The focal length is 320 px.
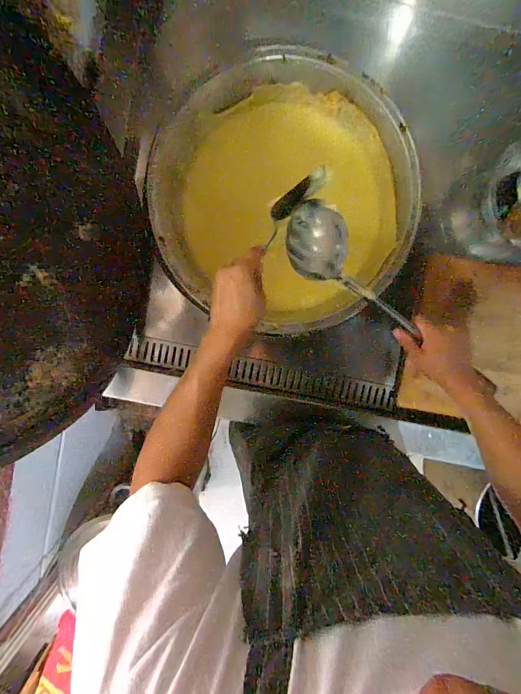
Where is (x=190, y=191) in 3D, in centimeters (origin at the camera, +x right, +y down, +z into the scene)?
(-15.2, -33.6, 69.5)

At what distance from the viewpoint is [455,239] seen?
0.732 meters

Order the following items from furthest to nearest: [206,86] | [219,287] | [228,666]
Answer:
1. [206,86]
2. [219,287]
3. [228,666]

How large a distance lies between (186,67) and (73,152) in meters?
0.278

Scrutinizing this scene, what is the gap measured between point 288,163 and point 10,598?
1082 millimetres

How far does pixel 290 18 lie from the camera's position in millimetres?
571

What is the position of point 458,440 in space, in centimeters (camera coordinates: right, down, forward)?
(38.0, 18.0, 61.7)

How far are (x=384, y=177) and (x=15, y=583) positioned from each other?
3.726ft

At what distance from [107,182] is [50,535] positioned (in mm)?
803

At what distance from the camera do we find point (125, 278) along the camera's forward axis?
1.962ft

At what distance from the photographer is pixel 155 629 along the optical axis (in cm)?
21.4

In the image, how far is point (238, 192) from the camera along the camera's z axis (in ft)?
2.434

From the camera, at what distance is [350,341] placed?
2.255 feet

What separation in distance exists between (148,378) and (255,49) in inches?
29.56

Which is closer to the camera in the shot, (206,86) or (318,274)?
(318,274)

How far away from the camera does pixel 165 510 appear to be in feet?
1.037

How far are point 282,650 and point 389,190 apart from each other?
758 millimetres

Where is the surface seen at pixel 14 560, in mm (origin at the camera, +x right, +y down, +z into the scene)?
(-488, 424, 640)

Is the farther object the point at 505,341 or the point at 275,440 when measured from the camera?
the point at 505,341

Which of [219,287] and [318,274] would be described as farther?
[318,274]

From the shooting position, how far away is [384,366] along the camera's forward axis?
26.65 inches

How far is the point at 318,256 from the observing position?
43.2 centimetres

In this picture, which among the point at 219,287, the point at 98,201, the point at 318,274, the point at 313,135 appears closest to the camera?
the point at 219,287
